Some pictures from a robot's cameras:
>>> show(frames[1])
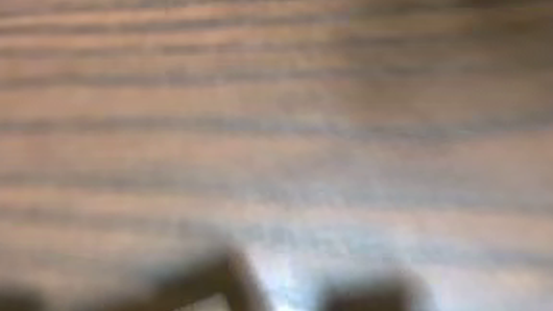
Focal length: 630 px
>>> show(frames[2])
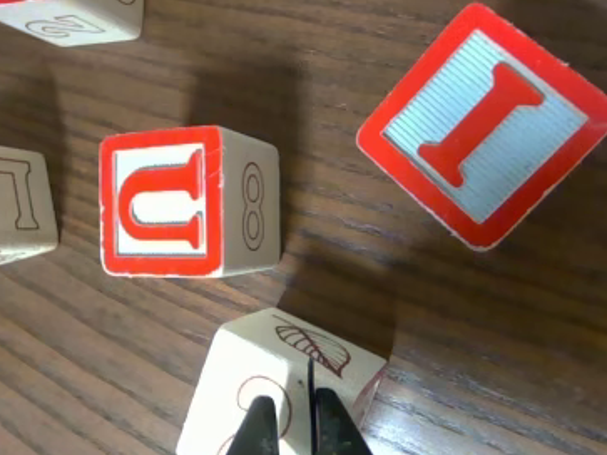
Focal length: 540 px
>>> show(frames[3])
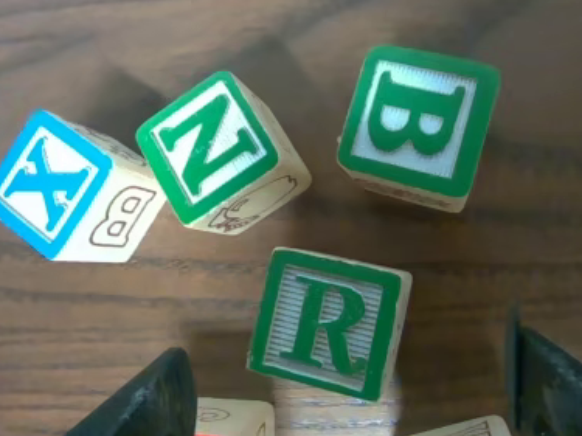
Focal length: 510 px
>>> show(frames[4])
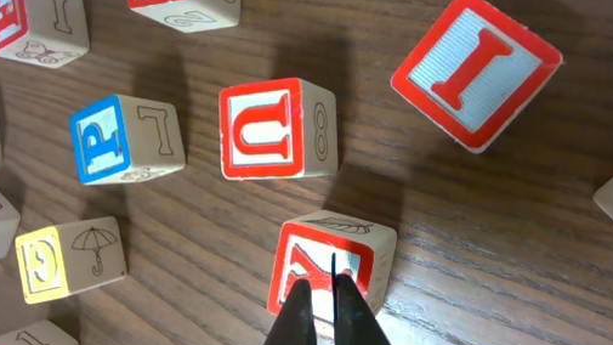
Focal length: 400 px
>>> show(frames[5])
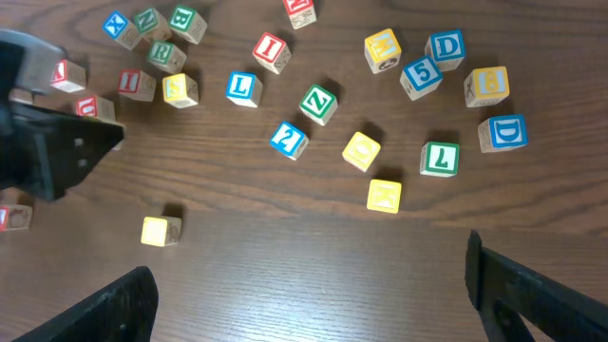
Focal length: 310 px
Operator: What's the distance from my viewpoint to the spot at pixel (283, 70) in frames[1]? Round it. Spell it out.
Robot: Seventeen centimetres.
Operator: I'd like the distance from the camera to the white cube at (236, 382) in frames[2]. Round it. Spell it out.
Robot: Ten centimetres.
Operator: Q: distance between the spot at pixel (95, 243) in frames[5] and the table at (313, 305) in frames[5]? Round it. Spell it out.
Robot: Twenty-nine centimetres.
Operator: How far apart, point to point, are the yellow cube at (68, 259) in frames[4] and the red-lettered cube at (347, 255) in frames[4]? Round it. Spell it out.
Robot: Thirteen centimetres.
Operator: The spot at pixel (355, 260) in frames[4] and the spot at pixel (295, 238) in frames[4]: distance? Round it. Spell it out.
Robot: Two centimetres.
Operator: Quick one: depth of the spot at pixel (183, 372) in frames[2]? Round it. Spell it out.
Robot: Fourteen centimetres.
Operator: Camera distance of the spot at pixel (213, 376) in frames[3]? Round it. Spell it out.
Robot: Fifteen centimetres.
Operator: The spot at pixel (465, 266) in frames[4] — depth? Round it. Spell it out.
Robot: Thirteen centimetres.
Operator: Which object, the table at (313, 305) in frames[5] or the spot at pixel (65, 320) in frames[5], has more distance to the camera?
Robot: The table at (313, 305) in frames[5].
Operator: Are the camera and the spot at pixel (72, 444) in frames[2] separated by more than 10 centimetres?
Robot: Yes.
